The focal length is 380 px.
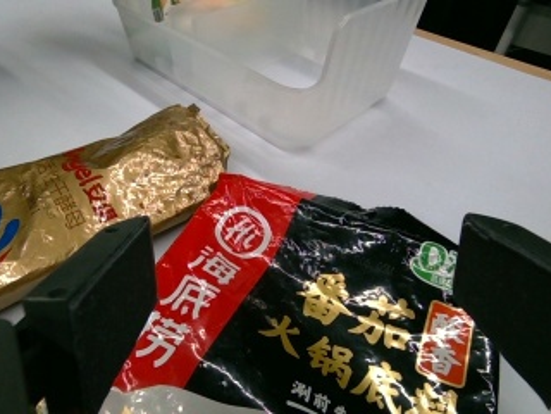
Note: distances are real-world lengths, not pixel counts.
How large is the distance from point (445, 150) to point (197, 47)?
0.20m

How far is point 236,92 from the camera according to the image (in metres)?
0.26

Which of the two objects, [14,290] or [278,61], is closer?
[14,290]

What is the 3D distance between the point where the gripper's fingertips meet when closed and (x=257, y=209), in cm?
7.5

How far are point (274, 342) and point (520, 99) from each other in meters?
0.33

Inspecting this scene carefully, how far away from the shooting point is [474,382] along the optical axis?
138 millimetres

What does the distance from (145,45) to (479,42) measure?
1858mm

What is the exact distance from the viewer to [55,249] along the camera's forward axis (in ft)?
0.57

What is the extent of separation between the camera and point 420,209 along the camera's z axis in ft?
0.77

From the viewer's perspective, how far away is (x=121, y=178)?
20.1cm

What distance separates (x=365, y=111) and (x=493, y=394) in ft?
0.74

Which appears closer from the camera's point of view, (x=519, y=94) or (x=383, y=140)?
(x=383, y=140)

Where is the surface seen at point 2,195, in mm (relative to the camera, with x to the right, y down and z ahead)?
(-137, -6, 185)

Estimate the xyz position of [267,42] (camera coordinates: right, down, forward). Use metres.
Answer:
(-0.007, -0.151, 0.343)

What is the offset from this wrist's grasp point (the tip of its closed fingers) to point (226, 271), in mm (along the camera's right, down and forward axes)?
(-28, 21, 47)

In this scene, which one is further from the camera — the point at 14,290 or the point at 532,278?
the point at 14,290

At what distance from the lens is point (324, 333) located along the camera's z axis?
149 millimetres

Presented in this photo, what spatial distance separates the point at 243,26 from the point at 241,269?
237mm

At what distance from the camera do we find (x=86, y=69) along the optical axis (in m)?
0.34

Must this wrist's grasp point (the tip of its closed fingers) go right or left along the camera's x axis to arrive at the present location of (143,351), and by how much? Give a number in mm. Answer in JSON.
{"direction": "left", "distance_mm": 52}

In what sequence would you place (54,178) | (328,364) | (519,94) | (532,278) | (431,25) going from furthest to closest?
1. (431,25)
2. (519,94)
3. (54,178)
4. (328,364)
5. (532,278)

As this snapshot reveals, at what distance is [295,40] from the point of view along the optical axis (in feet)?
1.18

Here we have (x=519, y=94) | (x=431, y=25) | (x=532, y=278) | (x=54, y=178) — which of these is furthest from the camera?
(x=431, y=25)

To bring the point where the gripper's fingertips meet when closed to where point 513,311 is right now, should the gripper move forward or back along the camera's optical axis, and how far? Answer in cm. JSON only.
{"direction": "back", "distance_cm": 3.6}

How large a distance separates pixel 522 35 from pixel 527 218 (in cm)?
160.0

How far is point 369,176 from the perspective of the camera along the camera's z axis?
0.25 meters

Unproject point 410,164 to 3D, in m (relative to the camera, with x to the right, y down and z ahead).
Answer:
(0.095, -0.030, 0.264)
